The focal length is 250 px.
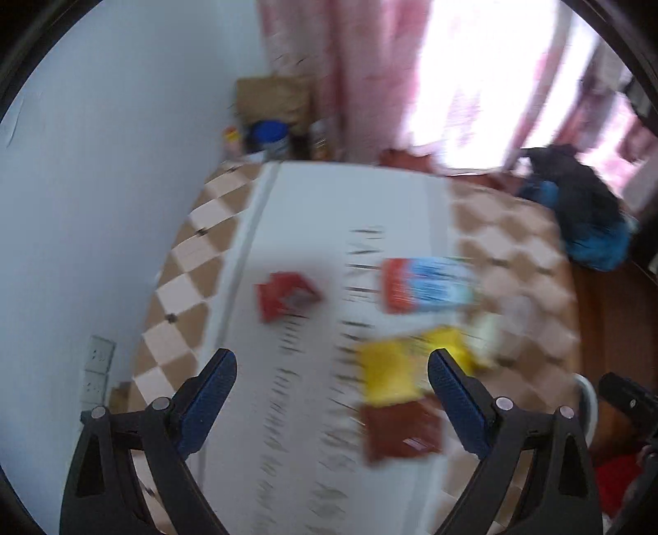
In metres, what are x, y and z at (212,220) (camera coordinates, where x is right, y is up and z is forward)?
(-0.172, 0.082, 0.336)

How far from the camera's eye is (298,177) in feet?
1.171

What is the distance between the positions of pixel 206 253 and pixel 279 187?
0.461 ft

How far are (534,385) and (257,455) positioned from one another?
0.322 m

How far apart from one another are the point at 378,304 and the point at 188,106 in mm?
837

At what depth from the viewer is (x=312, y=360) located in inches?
9.74

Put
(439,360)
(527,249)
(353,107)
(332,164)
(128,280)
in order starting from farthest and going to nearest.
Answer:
(353,107) > (128,280) > (332,164) > (527,249) > (439,360)

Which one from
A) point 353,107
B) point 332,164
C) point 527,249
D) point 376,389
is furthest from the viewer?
point 353,107

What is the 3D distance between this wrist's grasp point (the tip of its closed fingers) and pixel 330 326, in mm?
131

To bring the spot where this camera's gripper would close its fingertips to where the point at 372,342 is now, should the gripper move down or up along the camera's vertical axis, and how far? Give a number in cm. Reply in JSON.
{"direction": "down", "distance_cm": 3.1}

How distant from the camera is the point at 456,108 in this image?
63.8cm

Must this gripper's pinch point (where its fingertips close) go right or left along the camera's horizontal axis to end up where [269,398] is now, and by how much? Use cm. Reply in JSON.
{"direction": "left", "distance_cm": 6.2}

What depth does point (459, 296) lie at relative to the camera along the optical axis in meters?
0.241

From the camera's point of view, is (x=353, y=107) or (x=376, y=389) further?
(x=353, y=107)

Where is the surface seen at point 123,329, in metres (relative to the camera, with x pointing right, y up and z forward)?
(-0.583, -0.147, 0.529)

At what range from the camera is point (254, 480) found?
19.3cm

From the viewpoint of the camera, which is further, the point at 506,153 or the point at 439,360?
the point at 506,153

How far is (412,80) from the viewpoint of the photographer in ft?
2.093

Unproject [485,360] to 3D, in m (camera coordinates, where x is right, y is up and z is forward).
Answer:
(0.170, -0.091, 0.230)

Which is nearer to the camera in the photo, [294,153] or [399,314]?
[399,314]

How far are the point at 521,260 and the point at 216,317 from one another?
1.314 ft

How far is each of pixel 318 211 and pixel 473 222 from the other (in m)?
0.215

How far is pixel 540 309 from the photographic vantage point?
24.5cm

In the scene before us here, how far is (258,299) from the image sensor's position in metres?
0.277

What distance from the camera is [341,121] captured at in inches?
30.16

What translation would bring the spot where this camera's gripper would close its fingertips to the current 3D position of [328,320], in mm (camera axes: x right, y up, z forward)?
(-2, -10, 133)

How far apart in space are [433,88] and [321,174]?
2.299 feet
